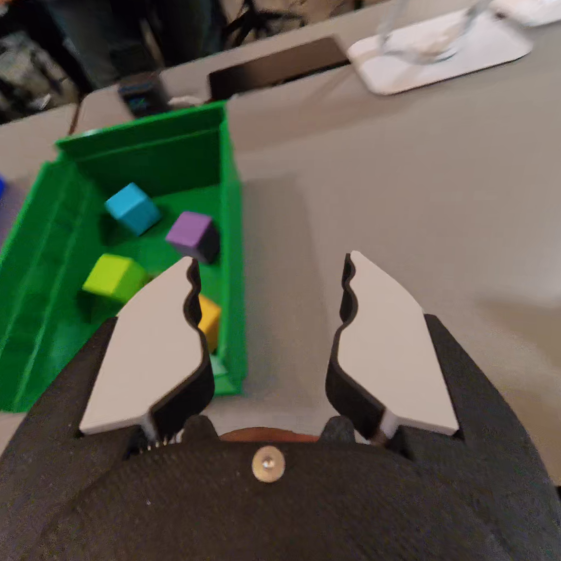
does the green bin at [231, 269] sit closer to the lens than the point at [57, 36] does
Yep
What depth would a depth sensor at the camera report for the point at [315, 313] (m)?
Maybe 0.279 meters.
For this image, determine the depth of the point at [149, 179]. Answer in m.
Close to 0.355 meters.
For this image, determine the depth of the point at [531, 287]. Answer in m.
Depth: 0.259 meters.
